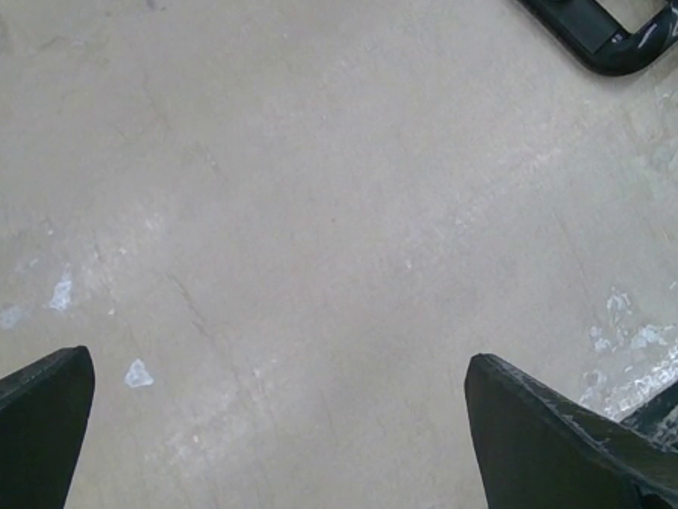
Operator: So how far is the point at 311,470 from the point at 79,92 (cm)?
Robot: 27.5 cm
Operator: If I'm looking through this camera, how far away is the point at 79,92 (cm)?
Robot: 40.8 cm
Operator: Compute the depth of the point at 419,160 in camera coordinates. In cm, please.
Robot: 38.8 cm
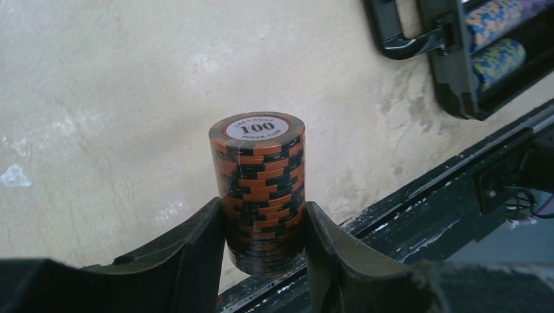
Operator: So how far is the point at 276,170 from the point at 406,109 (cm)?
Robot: 26.4 cm
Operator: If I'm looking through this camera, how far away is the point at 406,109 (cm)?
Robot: 31.9 cm
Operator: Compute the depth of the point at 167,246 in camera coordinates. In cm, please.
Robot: 8.3 cm
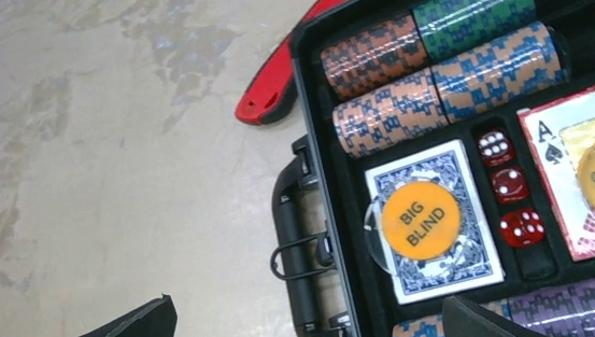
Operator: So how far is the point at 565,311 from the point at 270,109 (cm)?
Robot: 24.6 cm
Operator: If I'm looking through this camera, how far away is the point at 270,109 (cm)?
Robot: 37.5 cm
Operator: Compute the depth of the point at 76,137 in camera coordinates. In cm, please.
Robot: 51.8 cm
